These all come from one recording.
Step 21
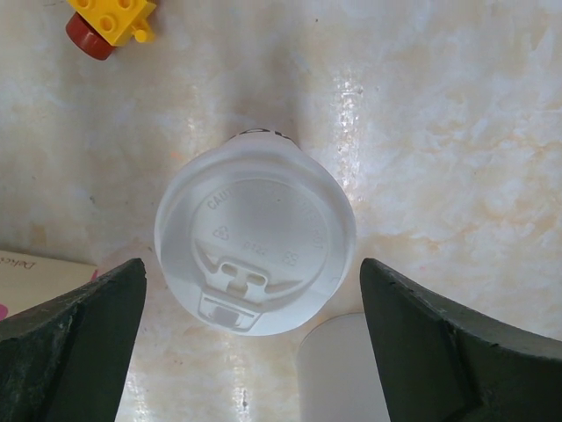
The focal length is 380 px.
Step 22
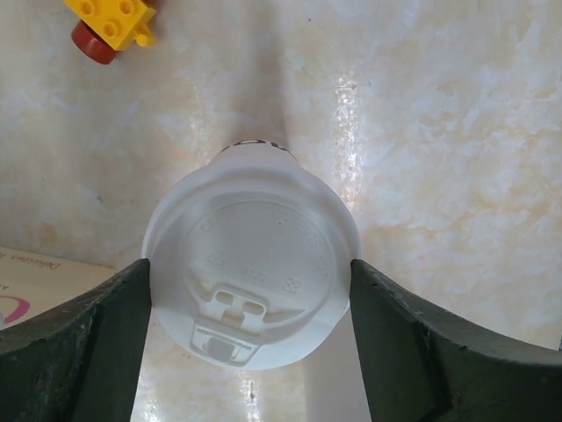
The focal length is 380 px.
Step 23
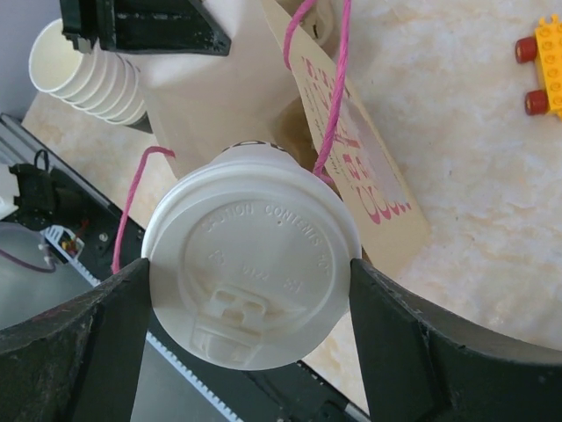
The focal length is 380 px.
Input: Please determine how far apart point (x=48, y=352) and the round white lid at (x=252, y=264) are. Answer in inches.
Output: Around 3.2 inches, point to point.
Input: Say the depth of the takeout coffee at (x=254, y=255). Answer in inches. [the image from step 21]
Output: Somewhere near 6.3 inches.
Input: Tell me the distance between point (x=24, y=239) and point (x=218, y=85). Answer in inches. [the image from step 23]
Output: Estimated: 23.7 inches.
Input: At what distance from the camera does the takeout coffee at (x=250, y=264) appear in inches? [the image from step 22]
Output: I'd estimate 5.6 inches.
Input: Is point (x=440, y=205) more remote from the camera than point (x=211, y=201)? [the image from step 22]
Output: yes
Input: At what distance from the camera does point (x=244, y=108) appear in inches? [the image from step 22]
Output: Depth: 10.4 inches.
